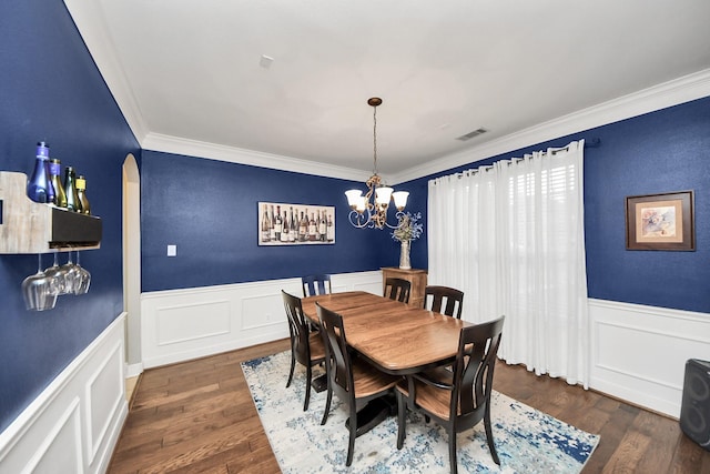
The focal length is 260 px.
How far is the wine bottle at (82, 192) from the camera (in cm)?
121.1
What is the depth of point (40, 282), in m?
0.86
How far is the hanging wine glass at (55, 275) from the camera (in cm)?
94.8
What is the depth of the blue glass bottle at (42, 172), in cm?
87.4
